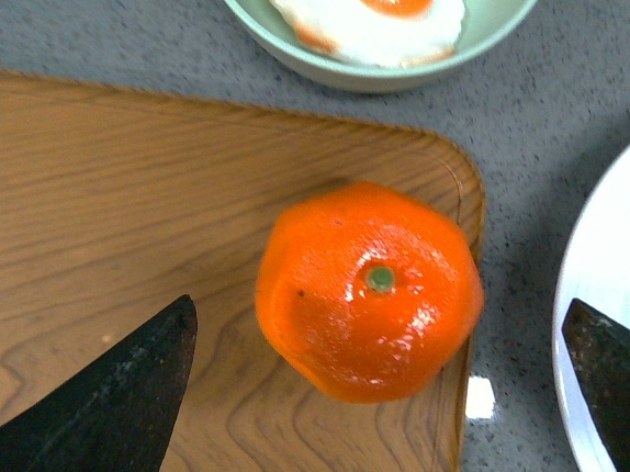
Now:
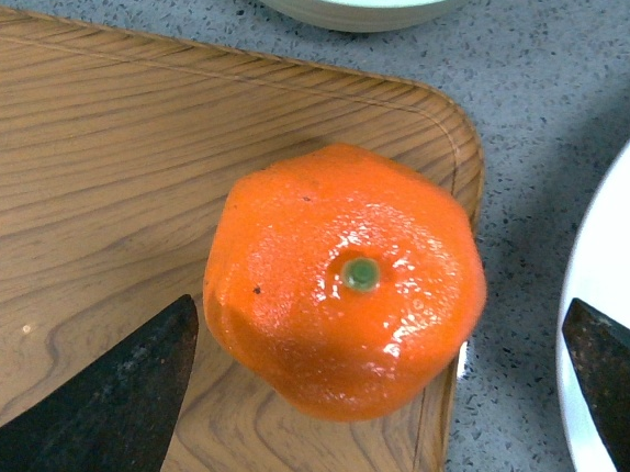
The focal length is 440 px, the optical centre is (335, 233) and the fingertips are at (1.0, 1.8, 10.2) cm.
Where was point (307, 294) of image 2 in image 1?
[339, 296]
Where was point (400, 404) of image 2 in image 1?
[416, 388]
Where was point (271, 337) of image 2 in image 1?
[311, 331]
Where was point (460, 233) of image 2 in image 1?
[458, 247]
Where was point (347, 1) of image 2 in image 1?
[364, 72]
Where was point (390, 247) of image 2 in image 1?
[402, 259]
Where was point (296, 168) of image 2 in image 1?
[329, 200]
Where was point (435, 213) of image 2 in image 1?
[436, 232]
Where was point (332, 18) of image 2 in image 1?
[352, 83]
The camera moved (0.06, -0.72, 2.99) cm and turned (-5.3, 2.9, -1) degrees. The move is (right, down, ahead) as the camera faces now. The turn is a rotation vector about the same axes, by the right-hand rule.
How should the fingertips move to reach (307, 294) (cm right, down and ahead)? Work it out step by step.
Match in image 1: (339, 296)
Lens distortion: small
With the camera's turn undone = (339, 296) rotated by (5.3, -2.9, 1) degrees = (316, 255)
Shift in y = 255 - 294 = -39 px
Pixels from centre = 255 - 233 = 22 px
Depth = (focal length × move down - pixels from centre × move ahead) / shift = (440 × (-0.72) - 22 × 2.99) / (-39) = (-316.8 - 65.78) / (-39) = -382.58 / (-39) = 9.8 cm
Right of the camera = (x - centre x) × depth / focal length = (307 - 335) × 9.8 / 440 = -0.6 cm
Down from the camera = (y - centre y) × depth / focal length = (294 - 233) × 9.8 / 440 = 1.4 cm
Offset = (right, down, depth) - fingertips = (-0.6, 1.4, 9.8) - (1.0, 1.8, 10.2) = (-1.6, -0.4, -0.4) cm
Would the fingertips close on that exact spot? yes
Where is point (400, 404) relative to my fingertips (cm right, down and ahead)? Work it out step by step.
Match in image 1: (416, 388)
Lens distortion: small
With the camera's turn undone = (416, 388) rotated by (5.3, -2.9, 1) degrees = (389, 344)
Shift in y = 344 - 404 = -60 px
Pixels from centre = 344 - 233 = 111 px
Depth = (focal length × move down - pixels from centre × move ahead) / shift = (440 × (-0.72) - 111 × 2.99) / (-60) = (-316.8 - 331.89) / (-60) = -648.69 / (-60) = 10.8 cm
Right of the camera = (x - centre x) × depth / focal length = (400 - 335) × 10.8 / 440 = 1.6 cm
Down from the camera = (y - centre y) × depth / focal length = (404 - 233) × 10.8 / 440 = 4.2 cm
Offset = (right, down, depth) - fingertips = (1.6, 4.2, 10.8) - (1.0, 1.8, 10.2) = (0.6, 2.4, 0.6) cm
Would the fingertips close on that exact spot? no
